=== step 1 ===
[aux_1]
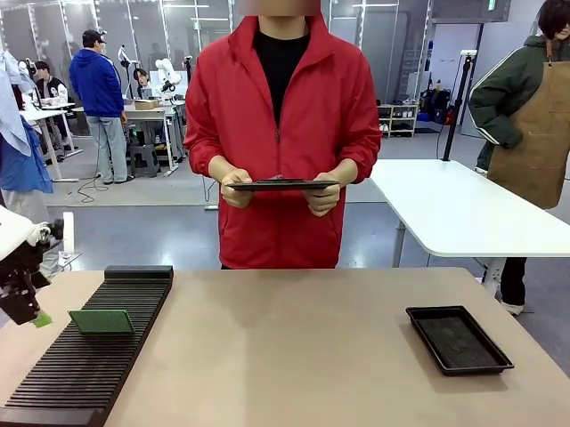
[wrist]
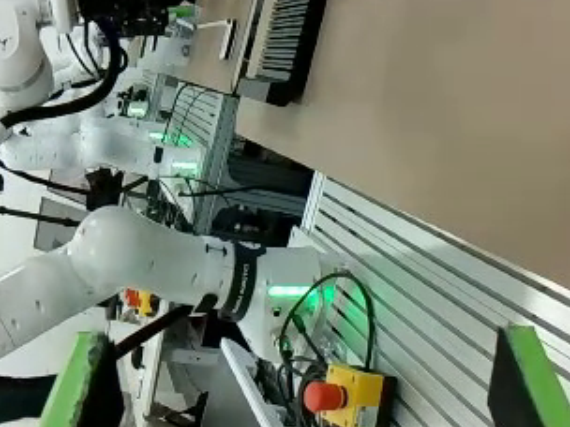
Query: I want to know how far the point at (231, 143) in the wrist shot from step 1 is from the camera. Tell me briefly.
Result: The depth is 84.2 inches.
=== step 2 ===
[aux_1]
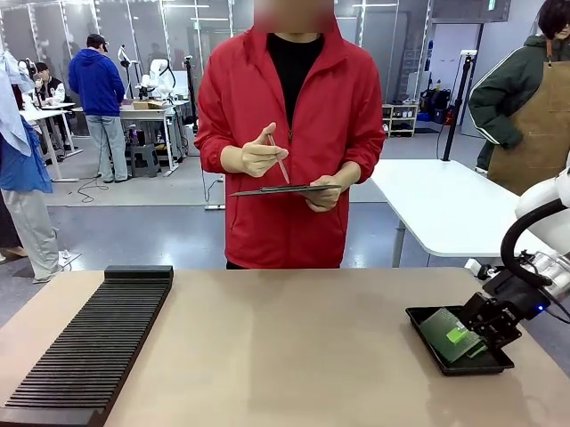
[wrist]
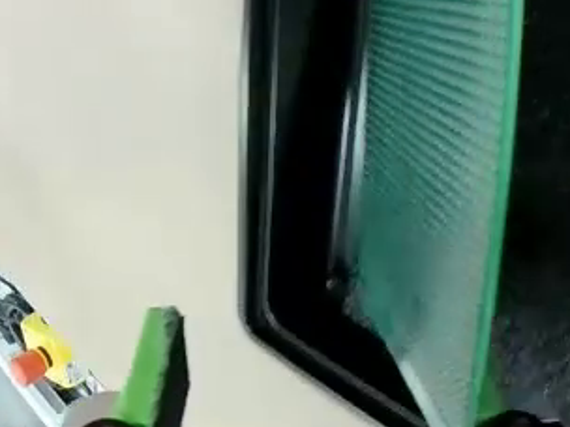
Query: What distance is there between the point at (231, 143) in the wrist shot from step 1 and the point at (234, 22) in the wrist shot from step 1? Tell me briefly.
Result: ~15.2 inches
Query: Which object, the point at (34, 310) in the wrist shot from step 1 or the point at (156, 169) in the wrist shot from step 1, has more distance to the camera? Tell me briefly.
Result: The point at (156, 169) in the wrist shot from step 1 is deeper.
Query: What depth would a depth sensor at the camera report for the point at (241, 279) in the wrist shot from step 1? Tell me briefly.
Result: Around 41.3 inches.
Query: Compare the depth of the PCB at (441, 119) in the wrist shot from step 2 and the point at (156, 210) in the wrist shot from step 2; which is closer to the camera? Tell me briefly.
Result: The PCB at (441, 119) in the wrist shot from step 2 is nearer.
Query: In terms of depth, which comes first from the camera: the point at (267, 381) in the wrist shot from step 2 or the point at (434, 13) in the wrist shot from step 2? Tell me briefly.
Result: The point at (434, 13) in the wrist shot from step 2, by the look of it.
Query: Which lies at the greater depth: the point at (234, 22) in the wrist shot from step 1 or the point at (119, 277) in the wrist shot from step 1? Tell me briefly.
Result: The point at (234, 22) in the wrist shot from step 1 is further.
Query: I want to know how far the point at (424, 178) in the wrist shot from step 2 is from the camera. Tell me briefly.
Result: Somewhere near 5.6 inches.
